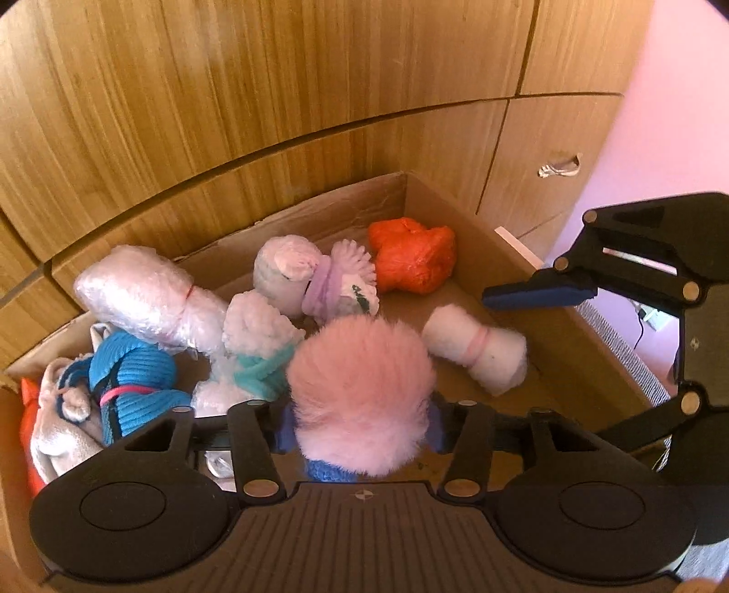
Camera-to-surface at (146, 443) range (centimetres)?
That's 6.9 centimeters.
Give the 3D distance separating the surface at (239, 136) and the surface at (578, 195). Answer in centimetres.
Around 57.8 centimeters.
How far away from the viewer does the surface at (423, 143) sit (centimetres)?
Roughly 21.2 centimeters.
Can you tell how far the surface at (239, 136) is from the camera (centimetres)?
The camera is 13.8 centimeters from the surface at (239, 136).
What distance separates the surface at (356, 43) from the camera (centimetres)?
13.0 centimeters or so.
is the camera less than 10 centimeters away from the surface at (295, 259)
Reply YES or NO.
NO
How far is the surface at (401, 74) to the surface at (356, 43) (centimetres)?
It's about 3.7 centimeters.
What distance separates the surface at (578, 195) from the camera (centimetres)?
49.8 centimeters.
